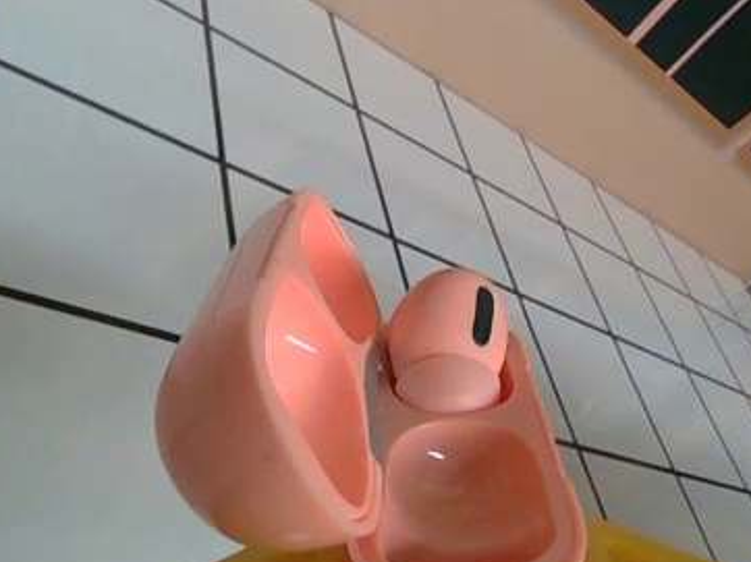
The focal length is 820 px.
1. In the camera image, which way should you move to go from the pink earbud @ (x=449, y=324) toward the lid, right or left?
left
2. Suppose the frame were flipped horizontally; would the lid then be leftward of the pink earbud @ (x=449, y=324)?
no
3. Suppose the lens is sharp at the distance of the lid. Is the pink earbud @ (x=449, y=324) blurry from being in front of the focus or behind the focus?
behind the focus
